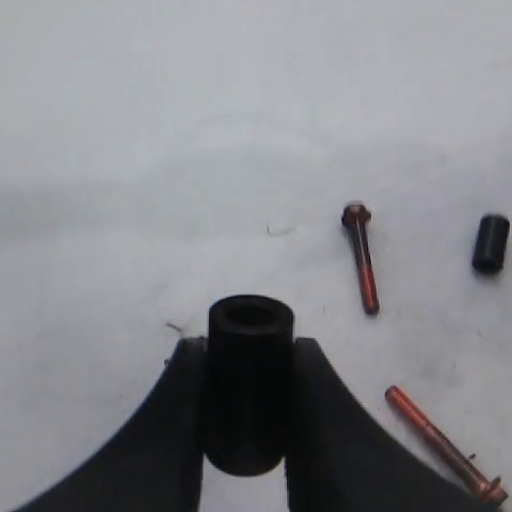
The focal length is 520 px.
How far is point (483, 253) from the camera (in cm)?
31.8
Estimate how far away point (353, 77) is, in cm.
41.5
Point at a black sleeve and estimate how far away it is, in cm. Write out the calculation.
Position in the image: (249, 385)
Edge pixels: (242, 476), (253, 294)
Size in the image = √((253 − 242)² + (476 − 294)²) = 182 px
Physical size ≈ 3.8 cm
Distance = focal length × physical size ÷ size in the image = 520 × 3.8 ÷ 182 = 10.9 cm
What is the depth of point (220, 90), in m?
0.43
